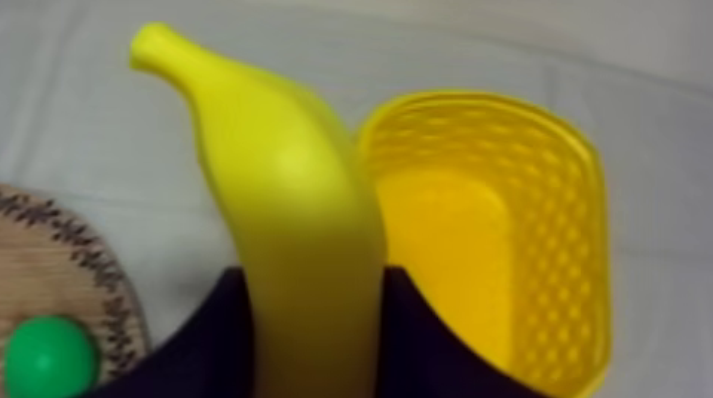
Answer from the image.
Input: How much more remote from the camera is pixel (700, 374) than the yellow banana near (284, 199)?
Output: about 0.338 m
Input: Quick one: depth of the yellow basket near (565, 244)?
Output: about 0.407 m
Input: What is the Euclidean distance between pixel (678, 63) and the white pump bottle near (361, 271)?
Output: I can't tell, because I don't see any white pump bottle.
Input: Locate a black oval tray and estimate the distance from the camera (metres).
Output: I don't see a black oval tray.
